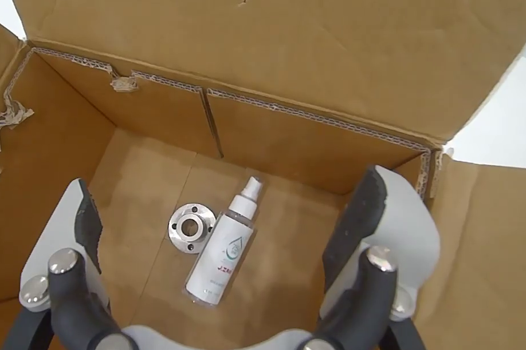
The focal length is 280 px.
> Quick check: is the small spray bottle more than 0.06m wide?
no
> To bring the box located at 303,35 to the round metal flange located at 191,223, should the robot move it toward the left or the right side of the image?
left
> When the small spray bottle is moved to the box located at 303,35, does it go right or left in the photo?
right
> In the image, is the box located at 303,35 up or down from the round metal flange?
up
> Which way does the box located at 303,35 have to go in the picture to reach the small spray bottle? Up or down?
down
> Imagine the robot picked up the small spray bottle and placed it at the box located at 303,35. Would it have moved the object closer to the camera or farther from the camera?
closer
